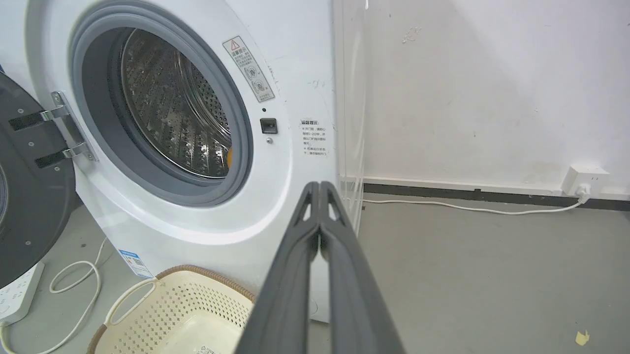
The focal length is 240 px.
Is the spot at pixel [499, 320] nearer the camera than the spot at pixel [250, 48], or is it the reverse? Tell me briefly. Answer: The spot at pixel [250, 48], it seems.
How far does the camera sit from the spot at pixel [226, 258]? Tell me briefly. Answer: It's 49.6 centimetres away.
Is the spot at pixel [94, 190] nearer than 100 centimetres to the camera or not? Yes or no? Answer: Yes.
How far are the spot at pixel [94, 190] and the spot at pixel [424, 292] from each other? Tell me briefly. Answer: It's about 80.0 centimetres.
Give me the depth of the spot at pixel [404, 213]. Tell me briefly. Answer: Close to 84.1 centimetres.
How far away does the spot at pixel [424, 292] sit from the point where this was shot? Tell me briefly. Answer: Depth: 59.9 centimetres.
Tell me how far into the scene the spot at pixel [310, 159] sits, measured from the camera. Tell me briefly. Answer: Looks like 31.5 centimetres.
